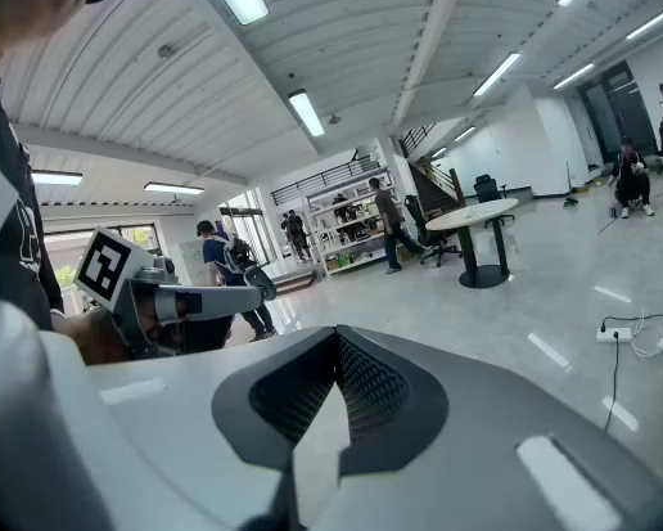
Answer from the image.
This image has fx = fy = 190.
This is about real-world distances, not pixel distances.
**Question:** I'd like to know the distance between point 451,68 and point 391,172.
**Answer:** 232.1 cm.

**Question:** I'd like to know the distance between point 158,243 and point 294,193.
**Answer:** 402.2 cm.

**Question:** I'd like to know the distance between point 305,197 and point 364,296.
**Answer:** 238.2 cm.

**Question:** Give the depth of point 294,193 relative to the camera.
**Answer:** 569.4 cm.

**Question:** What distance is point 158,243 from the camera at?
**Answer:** 387.6 cm.

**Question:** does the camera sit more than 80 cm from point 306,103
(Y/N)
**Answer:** Y.

